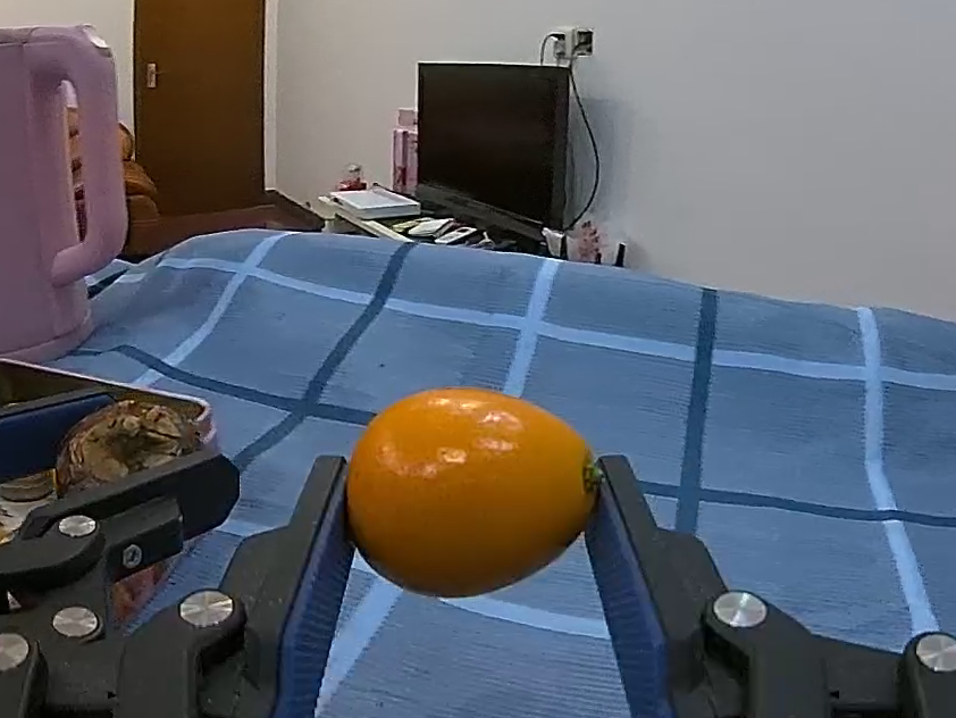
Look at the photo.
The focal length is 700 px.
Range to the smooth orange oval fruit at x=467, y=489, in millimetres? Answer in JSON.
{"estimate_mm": 100}
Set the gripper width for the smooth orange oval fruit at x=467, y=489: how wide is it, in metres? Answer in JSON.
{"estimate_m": 0.039}
